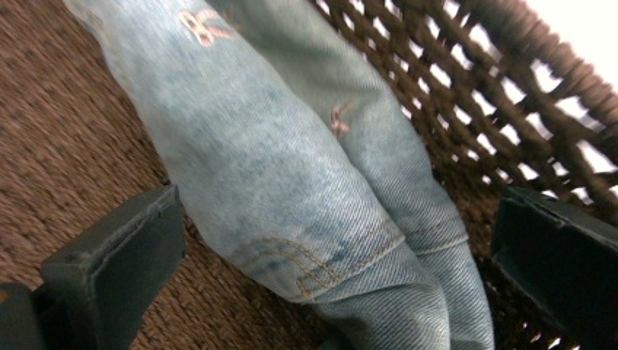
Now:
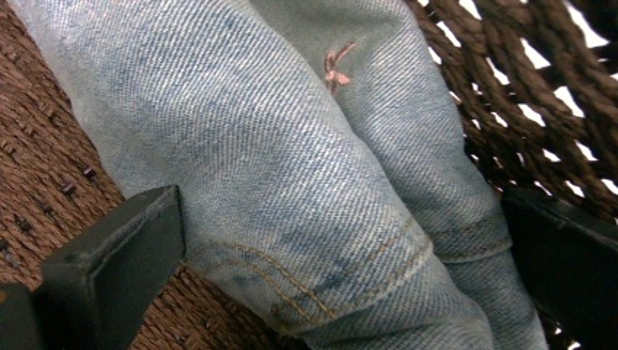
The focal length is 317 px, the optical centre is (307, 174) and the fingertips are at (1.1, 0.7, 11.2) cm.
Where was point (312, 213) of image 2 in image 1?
[325, 213]
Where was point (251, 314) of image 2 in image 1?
[273, 306]
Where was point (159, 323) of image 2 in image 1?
[199, 314]
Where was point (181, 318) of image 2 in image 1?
[216, 311]
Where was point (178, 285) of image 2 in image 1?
[215, 284]
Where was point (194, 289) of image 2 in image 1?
[227, 288]
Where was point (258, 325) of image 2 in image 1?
[278, 319]
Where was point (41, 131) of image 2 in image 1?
[119, 163]
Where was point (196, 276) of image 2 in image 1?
[229, 277]
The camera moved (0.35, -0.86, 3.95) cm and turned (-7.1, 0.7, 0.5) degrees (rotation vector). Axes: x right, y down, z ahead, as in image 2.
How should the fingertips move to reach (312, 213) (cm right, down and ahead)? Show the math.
Match in image 1: (325, 213)
Lens distortion: small
Corrected for the turn = (325, 213) rotated by (7.1, -0.7, -0.5) degrees = (321, 173)
Parallax in y = 173 - 213 = -40 px
Pixels from centre = 173 - 174 = -1 px
Depth = (focal length × move down - pixels from centre × move ahead) / parallax = (317 × (-0.86) - (-1) × 3.95) / (-40) = (-272.62 - (-3.95)) / (-40) = -268.67 / (-40) = 6.7 cm
Right of the camera = (x - centre x) × depth / focal length = (312 - 307) × 6.7 / 317 = 0.1 cm
Down from the camera = (y - centre y) × depth / focal length = (213 - 174) × 6.7 / 317 = 0.8 cm
From the fingertips = (right, down, depth) - fingertips = (0.1, 0.8, 6.7) - (1.1, 0.7, 11.2) = (-1.0, 0.1, -4.5) cm
Would the fingertips close on that exact spot? maybe
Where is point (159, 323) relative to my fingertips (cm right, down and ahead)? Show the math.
Match in image 1: (199, 314)
Lens distortion: small
Corrected for the turn = (199, 314) rotated by (7.1, -0.7, -0.5) degrees = (201, 271)
Parallax in y = 271 - 323 = -52 px
Pixels from centre = 271 - 174 = 97 px
Depth = (focal length × move down - pixels from centre × move ahead) / parallax = (317 × (-0.86) - 97 × 3.95) / (-52) = (-272.62 - 383.15) / (-52) = -655.77 / (-52) = 12.6 cm
Right of the camera = (x - centre x) × depth / focal length = (159 - 307) × 12.6 / 317 = -5.9 cm
Down from the camera = (y - centre y) × depth / focal length = (323 - 174) × 12.6 / 317 = 5.9 cm
From the fingertips = (right, down, depth) - fingertips = (-5.9, 5.9, 12.6) - (1.1, 0.7, 11.2) = (-7.0, 5.2, 1.4) cm
Would the fingertips close on that exact spot? no
